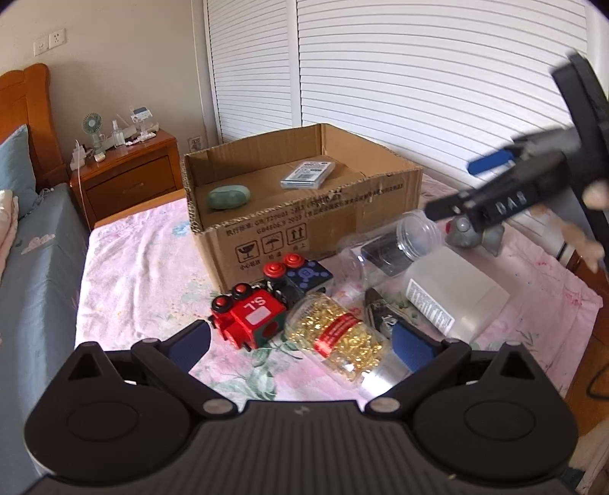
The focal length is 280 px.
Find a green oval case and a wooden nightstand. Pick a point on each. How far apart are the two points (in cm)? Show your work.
Green oval case: at (228, 197), depth: about 34.7 cm
Wooden nightstand: at (129, 179), depth: about 94.9 cm
Difference in the image plane: about 63.3 cm
Depth difference = 94.9 - 34.7 = 60.2 cm
Total distance = sqrt(difference in the image plane^2 + depth difference^2) = sqrt(63.3^2 + 60.2^2) = 87.4 cm
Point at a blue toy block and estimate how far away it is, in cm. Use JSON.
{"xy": [305, 276], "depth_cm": 24.3}
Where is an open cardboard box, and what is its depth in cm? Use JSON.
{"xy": [305, 229], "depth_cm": 26.4}
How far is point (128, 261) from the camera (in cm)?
31.7
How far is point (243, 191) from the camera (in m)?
0.352
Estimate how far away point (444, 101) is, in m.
0.457
